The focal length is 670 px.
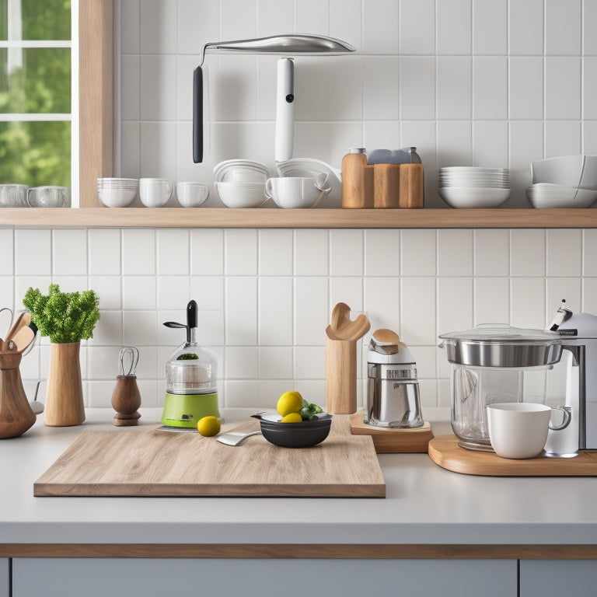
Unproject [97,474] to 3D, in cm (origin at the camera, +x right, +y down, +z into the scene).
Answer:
(-38, 33, 125)

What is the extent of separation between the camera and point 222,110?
184 cm

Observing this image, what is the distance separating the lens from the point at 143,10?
1832mm

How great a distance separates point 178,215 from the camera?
1.65 meters

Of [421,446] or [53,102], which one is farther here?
[53,102]

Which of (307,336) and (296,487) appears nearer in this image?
(296,487)

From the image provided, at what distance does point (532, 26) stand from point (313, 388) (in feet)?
3.80

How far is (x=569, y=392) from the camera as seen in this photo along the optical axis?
1441 millimetres

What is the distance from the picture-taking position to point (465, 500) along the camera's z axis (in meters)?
1.17

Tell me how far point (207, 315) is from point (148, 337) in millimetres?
180

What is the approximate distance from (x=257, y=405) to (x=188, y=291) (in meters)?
0.37

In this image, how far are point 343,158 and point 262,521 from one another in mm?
960

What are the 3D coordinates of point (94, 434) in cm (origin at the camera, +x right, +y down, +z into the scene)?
(-47, 32, 155)

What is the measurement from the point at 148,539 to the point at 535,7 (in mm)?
1656

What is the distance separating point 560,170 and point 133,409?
4.09 feet

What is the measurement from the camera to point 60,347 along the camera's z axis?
1.68 m

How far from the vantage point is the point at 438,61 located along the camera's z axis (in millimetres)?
1825

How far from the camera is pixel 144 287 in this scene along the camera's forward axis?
186 cm

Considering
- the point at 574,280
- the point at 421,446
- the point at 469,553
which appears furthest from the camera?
the point at 574,280

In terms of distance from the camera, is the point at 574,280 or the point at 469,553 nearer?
the point at 469,553

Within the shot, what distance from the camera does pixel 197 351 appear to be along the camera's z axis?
1.69 metres

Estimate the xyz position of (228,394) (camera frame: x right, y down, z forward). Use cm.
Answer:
(-19, 27, 186)

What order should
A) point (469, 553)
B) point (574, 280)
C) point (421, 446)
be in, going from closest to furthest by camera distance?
point (469, 553) → point (421, 446) → point (574, 280)
